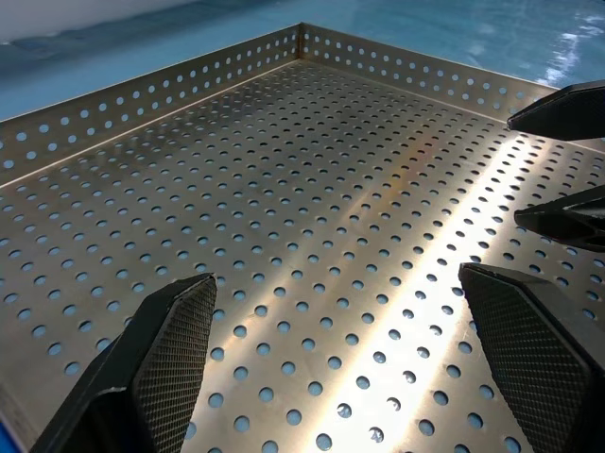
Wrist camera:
Q1. camera to the spot at pixel (24, 41) distance pls
A1. 43.8 centimetres

Q2. Along the viewing direction, how far away is the spot at pixel (397, 60)?
A2. 37.9 centimetres

Q3. Which has the larger depth value, the spot at pixel (68, 165) or the spot at pixel (52, 404)?
A3. the spot at pixel (68, 165)

Q4. what depth is the spot at pixel (566, 310) at
A4. 7.0 centimetres

Q5. Please estimate how far the spot at pixel (16, 323) lies from the spot at pixel (566, 310).
A5. 22.5 centimetres

Q6. Tell me how far into the scene the spot at pixel (450, 387) sits, measured from the camera.
A6. 16.8 centimetres

Q7. What depth does the camera see the spot at pixel (16, 323) at?
A7. 18.3 centimetres

